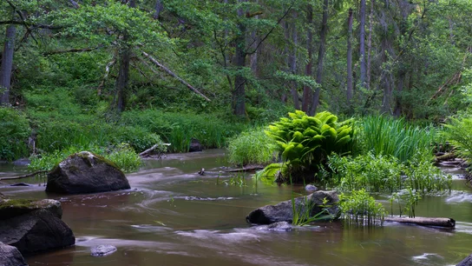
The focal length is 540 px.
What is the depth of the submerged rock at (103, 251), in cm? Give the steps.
Edges: (90, 251), (117, 249)
True span ≈ 26.3 cm
Span in pixels = √((117 - 90)² + (251 - 249)²) = 27 px
Depth = focal length · true span / span in pixels = 540 · 26.3 / 27 = 526.0 cm
